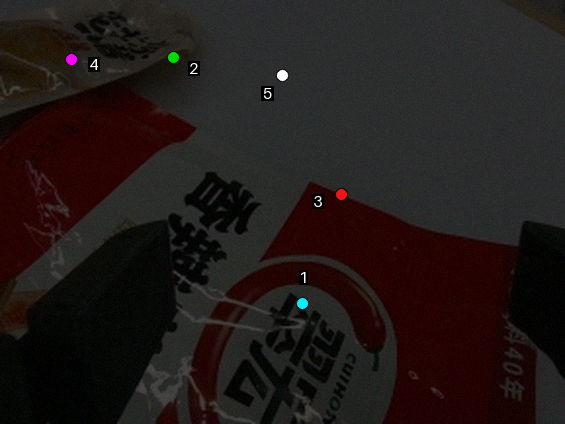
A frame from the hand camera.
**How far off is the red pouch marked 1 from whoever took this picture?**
151 mm

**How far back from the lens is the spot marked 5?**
241 mm

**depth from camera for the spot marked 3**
192 mm

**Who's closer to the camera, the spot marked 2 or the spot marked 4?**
the spot marked 4

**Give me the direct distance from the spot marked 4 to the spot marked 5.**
107 mm

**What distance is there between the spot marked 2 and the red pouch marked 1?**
156 mm

